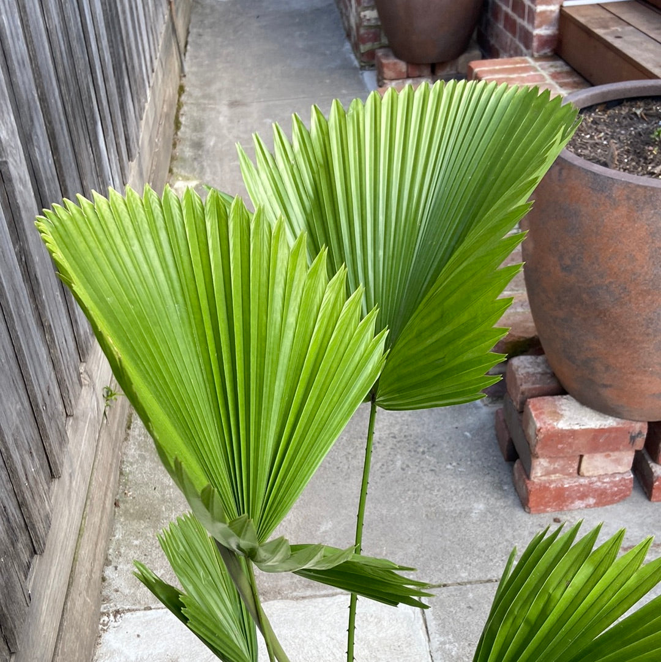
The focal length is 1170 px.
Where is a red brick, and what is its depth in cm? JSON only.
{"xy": [576, 428], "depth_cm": 214.3}
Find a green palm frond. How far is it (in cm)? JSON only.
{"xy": [220, 339], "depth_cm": 120.2}
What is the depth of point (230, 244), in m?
1.20
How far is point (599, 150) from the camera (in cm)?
208.3
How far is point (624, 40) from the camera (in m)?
2.92
